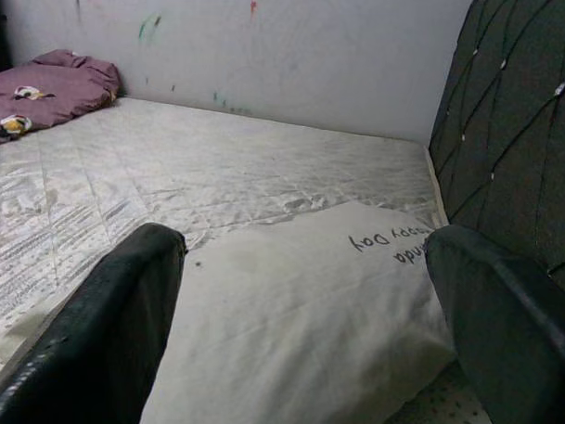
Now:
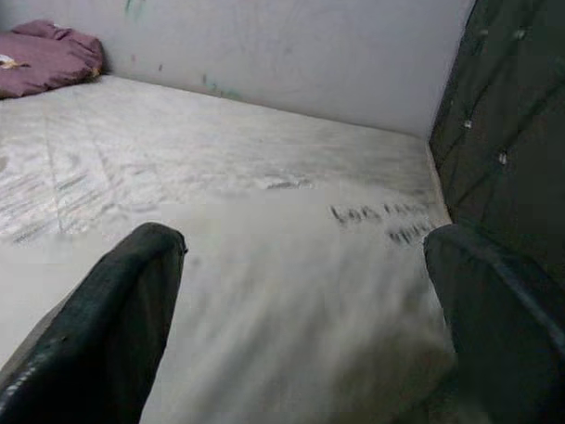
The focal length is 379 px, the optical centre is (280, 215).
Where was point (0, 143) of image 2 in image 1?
[45, 176]
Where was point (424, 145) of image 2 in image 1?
[424, 151]
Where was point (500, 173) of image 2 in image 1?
[490, 187]
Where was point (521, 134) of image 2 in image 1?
[505, 158]
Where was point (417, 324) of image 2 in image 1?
[420, 329]
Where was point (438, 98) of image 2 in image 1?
[435, 106]
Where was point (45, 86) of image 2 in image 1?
[72, 115]
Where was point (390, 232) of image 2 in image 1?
[396, 255]
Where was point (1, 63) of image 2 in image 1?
[28, 95]
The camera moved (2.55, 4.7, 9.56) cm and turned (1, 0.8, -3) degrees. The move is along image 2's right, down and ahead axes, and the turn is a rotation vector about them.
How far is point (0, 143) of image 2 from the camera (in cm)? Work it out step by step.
Match in image 1: (45, 176)
Lens distortion: small
With the camera's turn undone = (45, 176) rotated by (-1, -0.8, 3) degrees = (40, 170)
Disparity in x = 40 - 0 = 40 px
Pixels from centre = 40 - 280 = -240 px
Depth = (focal length · move right - pixels from centre · move ahead) / disparity = (379 · 2.55 - (-240) · 9.56) / 40 = (966.45 - (-2294.4)) / 40 = 3260.85 / 40 = 81.5 cm
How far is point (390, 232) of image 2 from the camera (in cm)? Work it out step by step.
Match in image 1: (396, 255)
Lens distortion: small
With the camera's turn undone = (396, 255) rotated by (-1, -0.8, 3) degrees = (388, 267)
Disparity in y = 267 - 232 = 35 px
Pixels from centre = 267 - 215 = 52 px
Depth = (focal length · move down - pixels from centre · move ahead) / disparity = (379 · 4.7 - 52 · 9.56) / 35 = (1781.3 - 497.12) / 35 = 1284.18 / 35 = 36.7 cm
